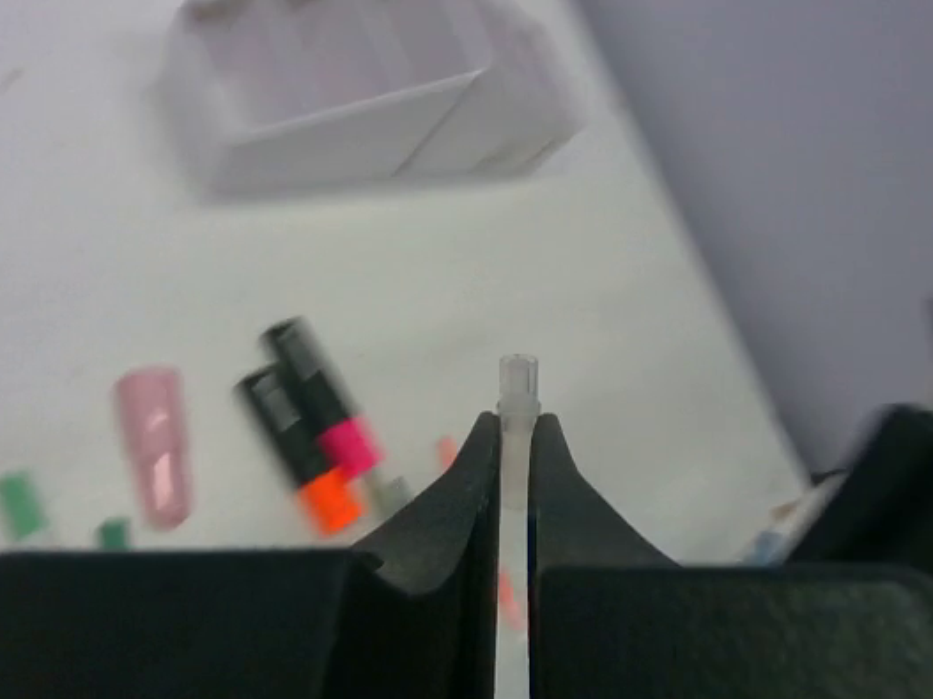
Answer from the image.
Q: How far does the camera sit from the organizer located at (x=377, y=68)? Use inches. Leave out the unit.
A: 16.7
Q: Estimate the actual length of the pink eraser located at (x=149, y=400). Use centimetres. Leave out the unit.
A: 8.8
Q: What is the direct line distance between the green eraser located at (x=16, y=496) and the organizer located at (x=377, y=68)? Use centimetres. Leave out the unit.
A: 30.3
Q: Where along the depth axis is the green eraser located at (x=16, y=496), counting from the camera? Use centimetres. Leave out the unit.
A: 33.0
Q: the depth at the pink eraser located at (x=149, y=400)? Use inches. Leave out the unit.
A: 14.7
